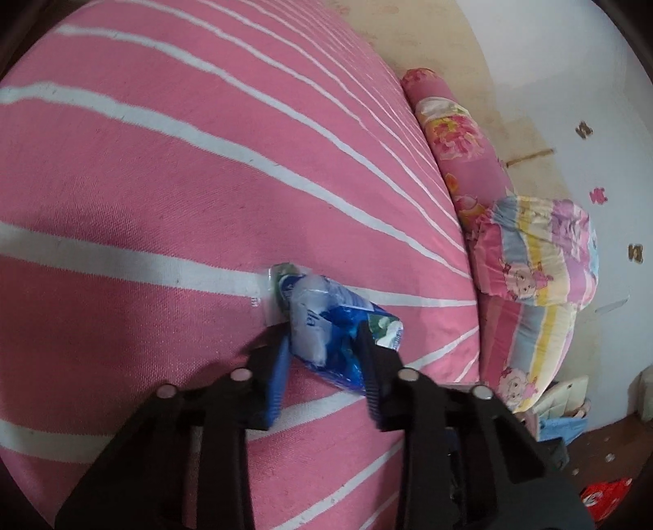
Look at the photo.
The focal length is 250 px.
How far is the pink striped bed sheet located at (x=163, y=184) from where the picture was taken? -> 8.4 cm.
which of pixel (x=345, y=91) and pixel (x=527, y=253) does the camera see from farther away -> Pixel (x=527, y=253).
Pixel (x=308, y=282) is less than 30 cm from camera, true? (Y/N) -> Y.
